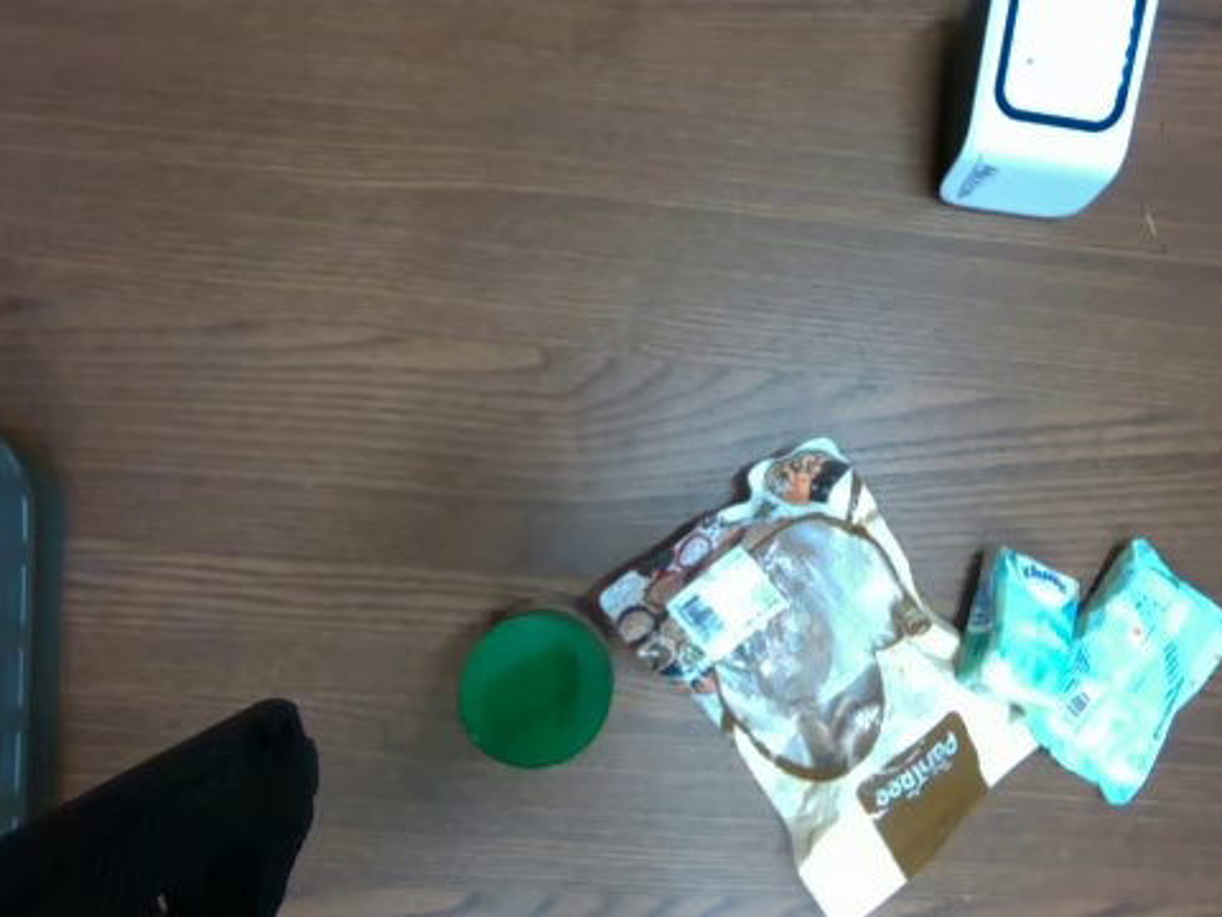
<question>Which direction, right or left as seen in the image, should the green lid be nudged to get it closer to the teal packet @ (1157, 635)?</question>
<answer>right</answer>
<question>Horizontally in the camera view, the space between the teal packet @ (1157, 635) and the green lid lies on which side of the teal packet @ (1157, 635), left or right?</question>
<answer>left</answer>
